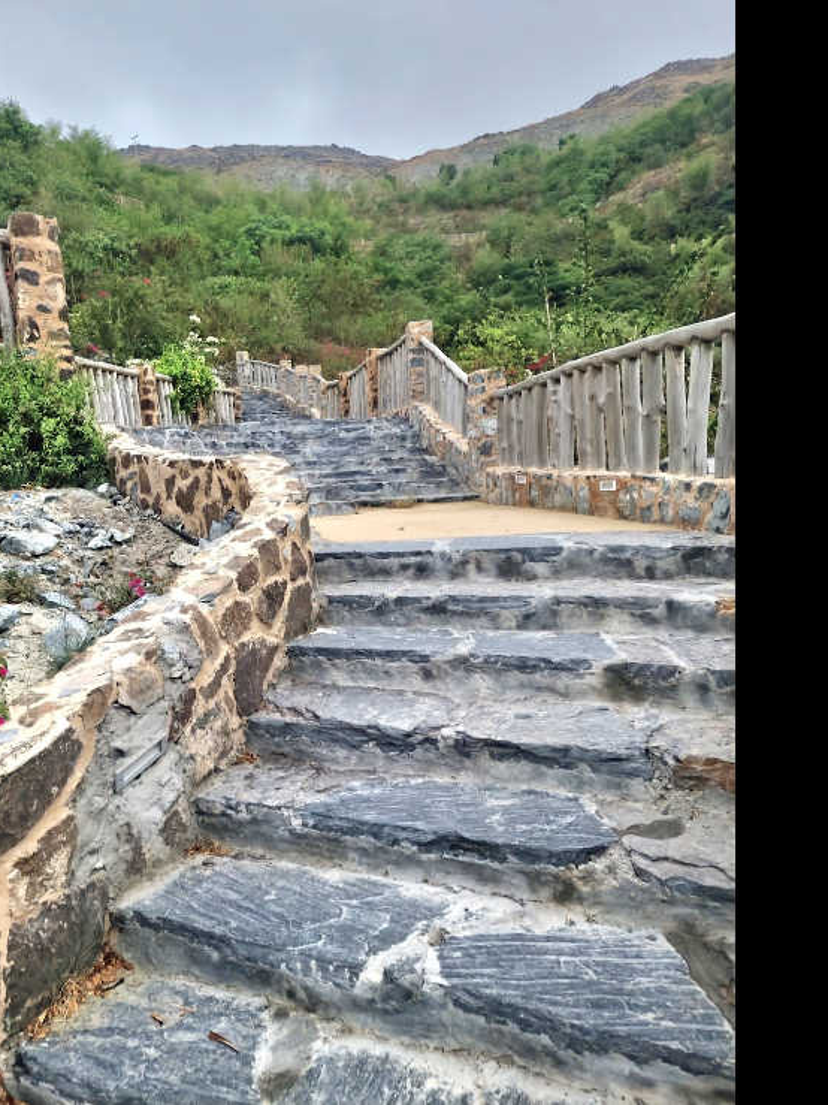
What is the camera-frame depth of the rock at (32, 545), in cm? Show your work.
Edge pixels: (0, 542), (58, 544)
Real size across the line of sight: about 32.6 cm
Size in pixels = sqrt((58 - 0)^2 + (544 - 542)^2) = 58 px
Focal length: about 740 px
Depth = focal length * real size / size in pixels = 740 * 32.6 / 58 = 415.9 cm
